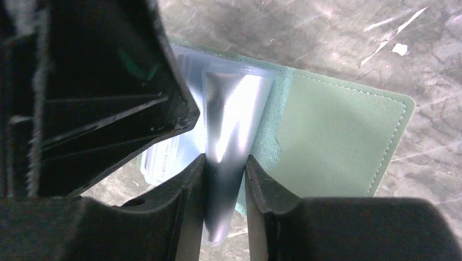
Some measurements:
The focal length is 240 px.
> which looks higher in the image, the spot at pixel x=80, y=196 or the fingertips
the fingertips
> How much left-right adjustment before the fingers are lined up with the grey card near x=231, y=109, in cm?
0.4 cm to the right
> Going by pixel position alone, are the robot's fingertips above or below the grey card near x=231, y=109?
below
